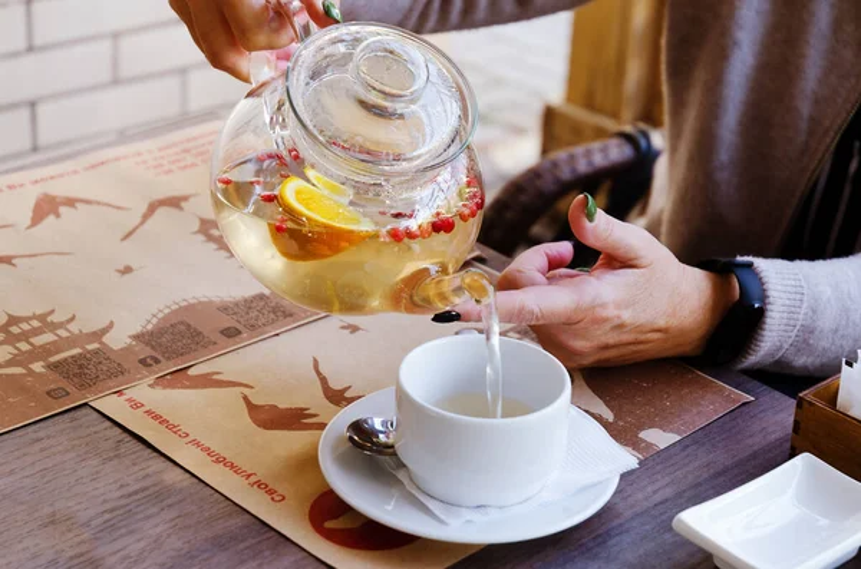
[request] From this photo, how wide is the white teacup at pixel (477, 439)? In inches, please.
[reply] 3.4
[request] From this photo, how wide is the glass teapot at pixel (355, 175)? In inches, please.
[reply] 5.5
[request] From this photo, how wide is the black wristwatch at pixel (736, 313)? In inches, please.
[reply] 0.8
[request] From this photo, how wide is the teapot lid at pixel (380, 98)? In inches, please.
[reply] 4.0
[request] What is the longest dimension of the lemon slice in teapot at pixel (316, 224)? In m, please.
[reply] 0.055
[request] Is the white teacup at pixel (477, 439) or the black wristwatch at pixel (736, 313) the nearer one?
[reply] white teacup
